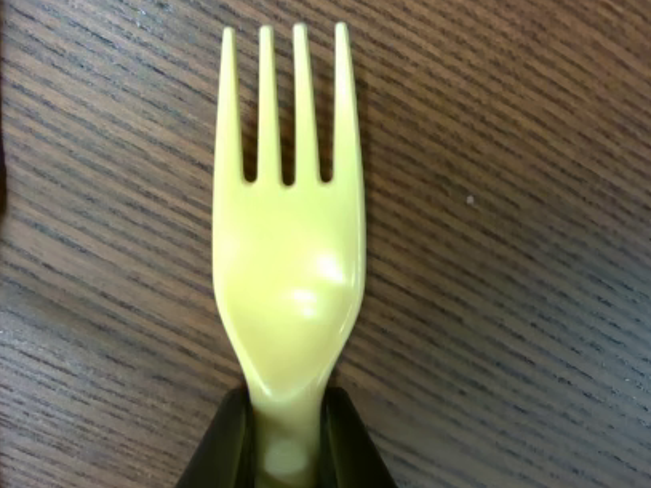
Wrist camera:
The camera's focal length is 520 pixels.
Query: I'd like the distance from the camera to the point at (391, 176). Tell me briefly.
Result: The point at (391, 176) appears at a camera distance of 9.2 cm.
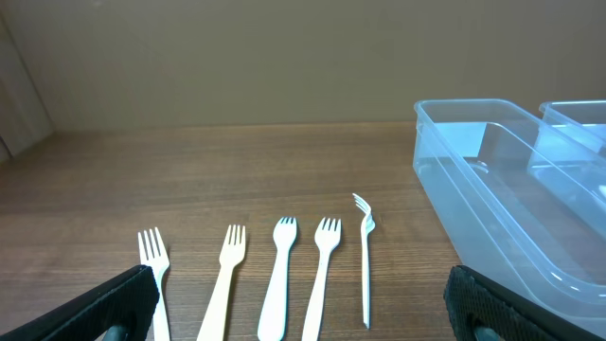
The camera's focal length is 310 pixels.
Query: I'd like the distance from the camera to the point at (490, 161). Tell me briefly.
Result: The point at (490, 161) appears at a camera distance of 45.7 cm.
